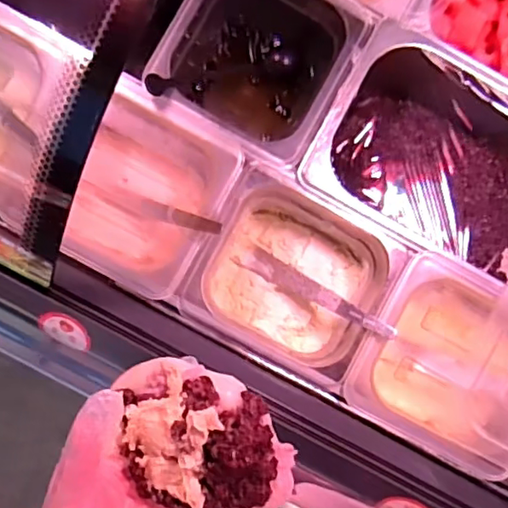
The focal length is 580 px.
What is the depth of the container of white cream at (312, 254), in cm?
56.4
